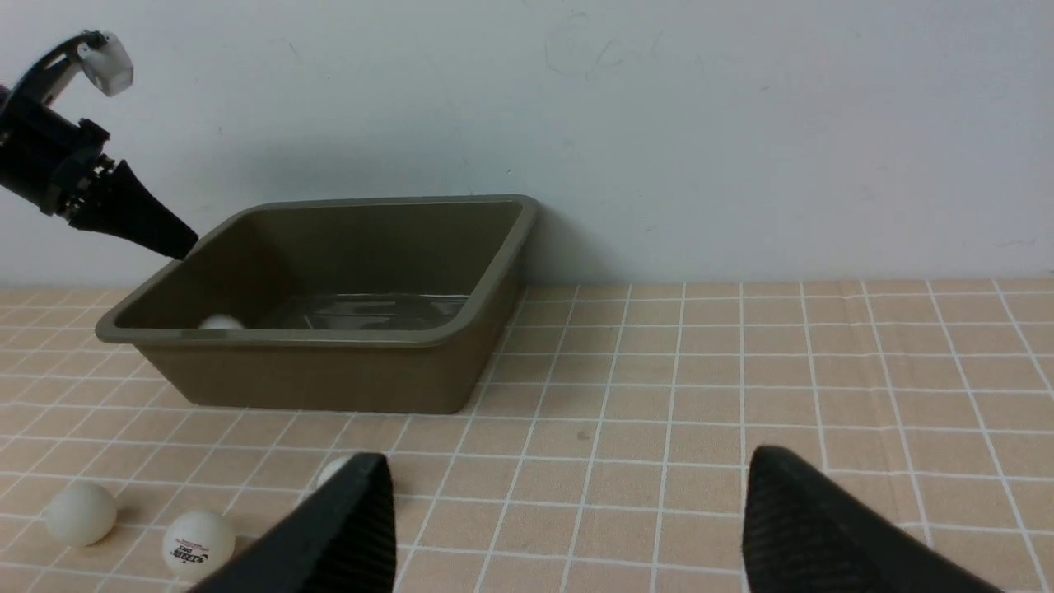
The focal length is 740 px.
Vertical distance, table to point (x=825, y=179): 9.1 cm
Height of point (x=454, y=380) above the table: 3.4 cm
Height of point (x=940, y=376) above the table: 0.0 cm
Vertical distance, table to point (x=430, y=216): 8.2 cm
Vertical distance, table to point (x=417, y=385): 3.6 cm
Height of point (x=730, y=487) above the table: 0.0 cm
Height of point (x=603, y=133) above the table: 14.1 cm
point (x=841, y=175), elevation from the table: 9.4 cm
